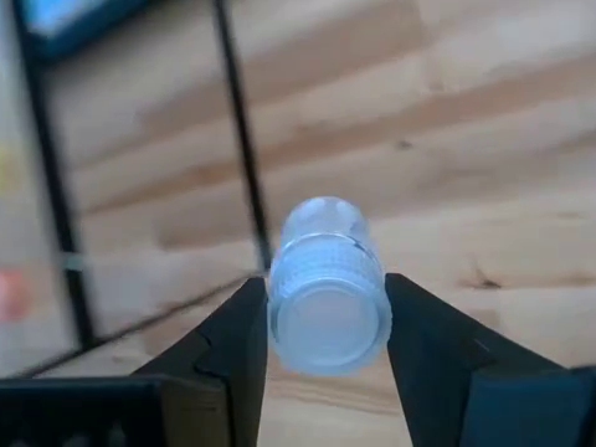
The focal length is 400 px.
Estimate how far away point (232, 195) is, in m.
0.291
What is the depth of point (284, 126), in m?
0.265
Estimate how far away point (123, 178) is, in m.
0.343
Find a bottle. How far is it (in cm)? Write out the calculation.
Location: (328, 309)
Edges: (270, 286), (383, 286)
Span in pixels = 383 - 270 = 113 px
Actual span: about 2.7 cm
Distance from the camera = focal length * actual span / span in pixels = 400 * 2.7 / 113 = 9.6 cm
